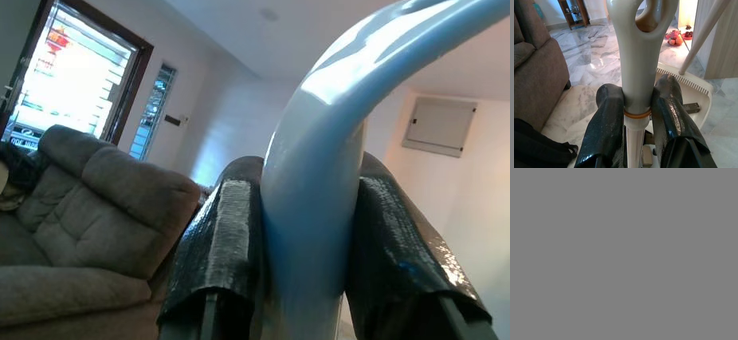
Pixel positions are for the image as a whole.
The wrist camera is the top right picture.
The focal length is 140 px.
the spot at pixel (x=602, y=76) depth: 133.9 centimeters
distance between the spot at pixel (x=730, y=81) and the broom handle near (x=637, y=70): 120.1 centimeters
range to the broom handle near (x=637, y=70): 7.6 centimeters
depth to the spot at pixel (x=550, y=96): 96.9 centimeters
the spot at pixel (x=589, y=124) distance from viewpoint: 6.8 centimeters
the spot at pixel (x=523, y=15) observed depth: 83.5 centimeters
